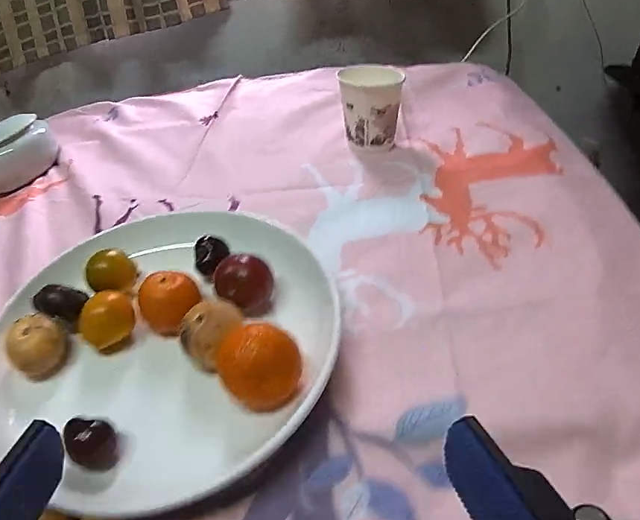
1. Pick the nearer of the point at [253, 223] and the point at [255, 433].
The point at [255, 433].
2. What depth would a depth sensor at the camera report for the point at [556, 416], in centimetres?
About 22 centimetres.
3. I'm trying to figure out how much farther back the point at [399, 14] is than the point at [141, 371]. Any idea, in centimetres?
About 76 centimetres.
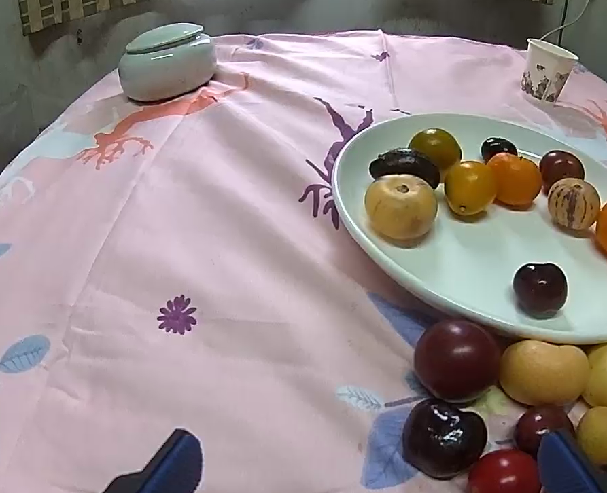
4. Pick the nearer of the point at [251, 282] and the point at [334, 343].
The point at [334, 343].
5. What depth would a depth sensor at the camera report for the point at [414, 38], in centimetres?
About 68 centimetres.
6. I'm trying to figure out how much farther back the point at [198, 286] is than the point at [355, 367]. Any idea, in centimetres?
About 5 centimetres.
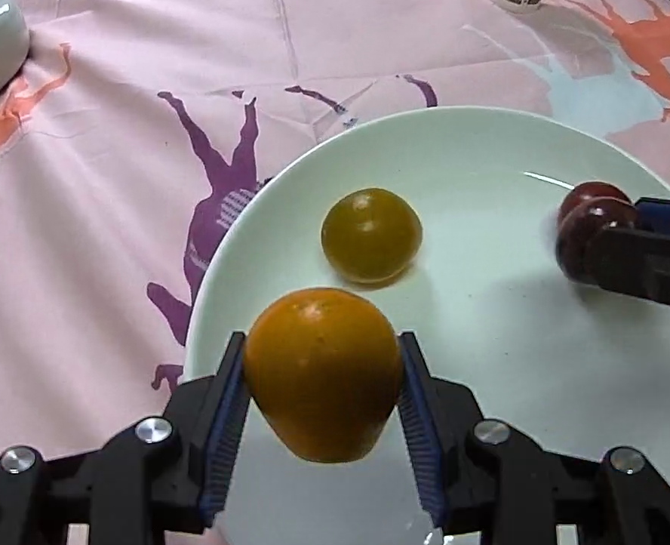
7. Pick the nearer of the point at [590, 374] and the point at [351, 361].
The point at [351, 361].
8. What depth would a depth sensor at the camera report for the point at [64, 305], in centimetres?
About 21 centimetres.
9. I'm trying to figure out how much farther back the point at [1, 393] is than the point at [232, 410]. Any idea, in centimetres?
About 9 centimetres.
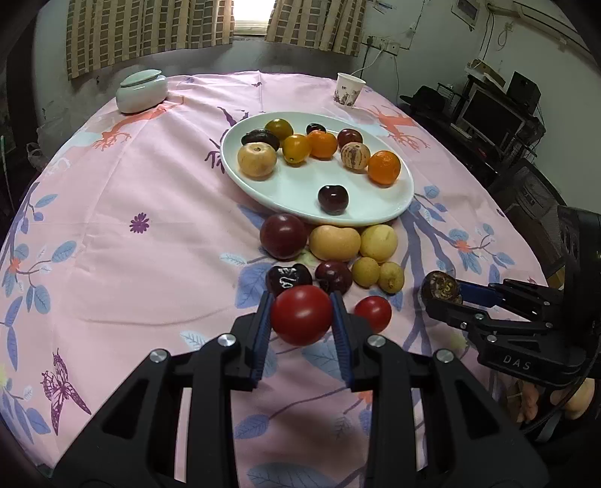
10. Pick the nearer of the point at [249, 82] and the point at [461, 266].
The point at [461, 266].
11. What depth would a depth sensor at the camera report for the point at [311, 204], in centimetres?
About 25 centimetres.
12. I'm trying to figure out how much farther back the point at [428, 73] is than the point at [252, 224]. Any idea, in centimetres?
About 82 centimetres.
